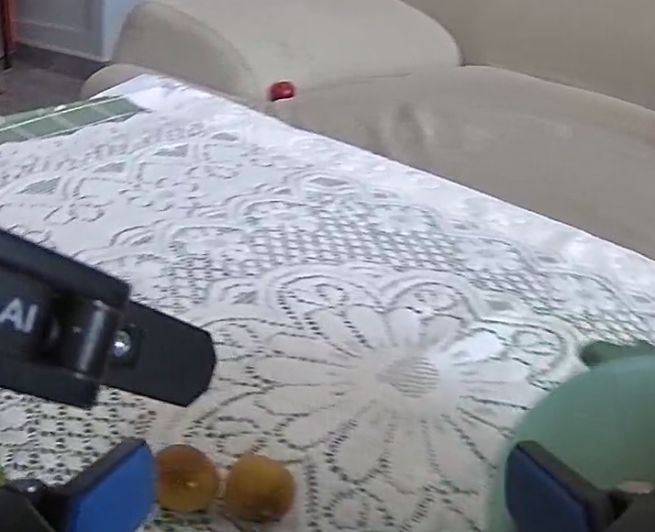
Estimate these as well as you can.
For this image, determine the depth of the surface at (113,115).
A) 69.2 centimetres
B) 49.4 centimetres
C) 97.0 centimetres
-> A
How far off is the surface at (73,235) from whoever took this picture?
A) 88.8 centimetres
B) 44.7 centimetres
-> B
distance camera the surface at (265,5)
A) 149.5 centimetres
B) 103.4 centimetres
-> B
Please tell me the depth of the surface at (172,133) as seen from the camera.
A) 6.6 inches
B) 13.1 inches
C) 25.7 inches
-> C
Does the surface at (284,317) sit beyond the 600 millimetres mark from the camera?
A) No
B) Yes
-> A
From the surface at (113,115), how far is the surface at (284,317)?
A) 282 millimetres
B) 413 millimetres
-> B
